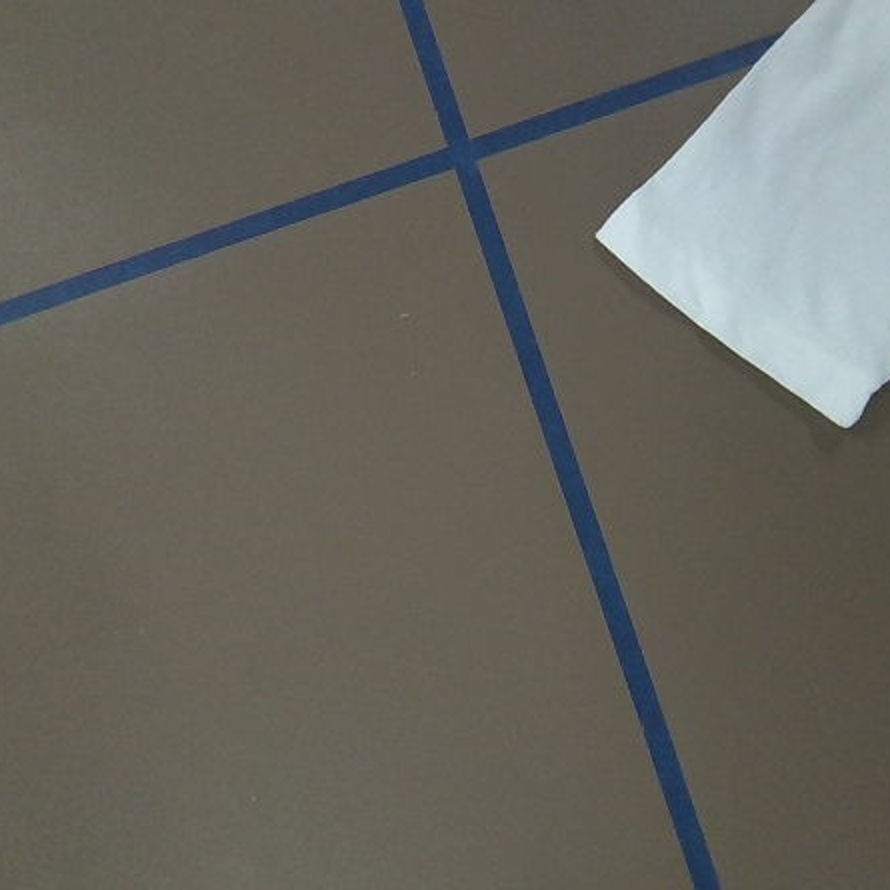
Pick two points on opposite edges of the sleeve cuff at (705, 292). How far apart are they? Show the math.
Real size ≈ 13.1 cm
Edges: (608, 221), (863, 408)
Apparent size = √((863 - 608)² + (408 - 221)²) = 316 px
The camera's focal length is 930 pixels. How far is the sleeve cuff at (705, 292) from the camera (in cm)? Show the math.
Depth = focal length · real size / apparent size = 930 · 13.1 / 316 = 38.6 cm
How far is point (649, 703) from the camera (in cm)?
37.8
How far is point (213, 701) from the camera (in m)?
0.39
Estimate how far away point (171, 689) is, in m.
0.39
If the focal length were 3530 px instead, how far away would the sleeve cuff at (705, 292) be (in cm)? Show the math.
Depth = focal length · real size / apparent size = 3530 · 13.1 / 316 = 146.3 cm
